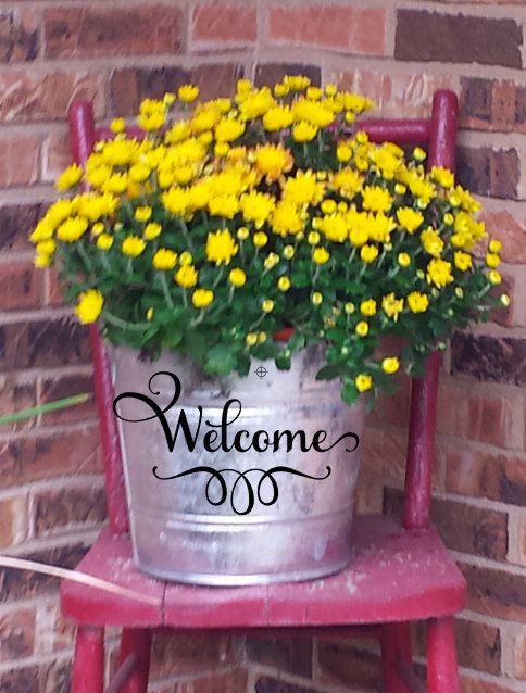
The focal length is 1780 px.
I'm about to grab the galvanized metal bucket. How wide is it? Use a full sentence.
=> From the image, the width of the galvanized metal bucket is estimated at 0.28 m.
teleop here, will the potted plant at 258,311 fit between the pads at 0.8 m open? Answer yes or no.
=> Yes
Based on this photo, what's the distance between the red brick at 112,30 and the potted plant at 258,311? Use a full sentence.
=> A straight line from the red brick at 112,30 to the potted plant at 258,311 would be 0.56 m long.
Let me know the length of the red brick at 112,30. Use a full sentence.
=> End to end, the red brick at 112,30 spans about 0.17 m.
